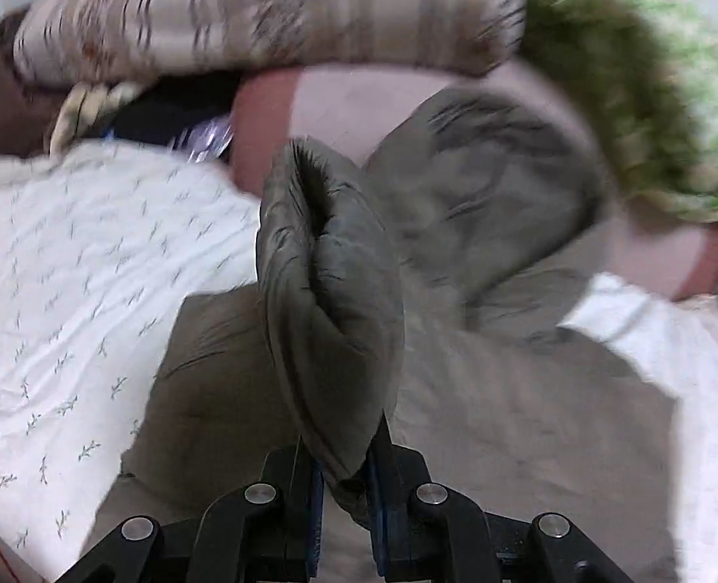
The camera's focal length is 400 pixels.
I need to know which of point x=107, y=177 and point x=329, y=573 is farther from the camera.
point x=107, y=177
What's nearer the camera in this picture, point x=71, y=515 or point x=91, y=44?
point x=71, y=515
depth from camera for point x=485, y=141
about 404 mm
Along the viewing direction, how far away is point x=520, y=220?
about 421 mm
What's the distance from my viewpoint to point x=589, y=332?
about 421 mm
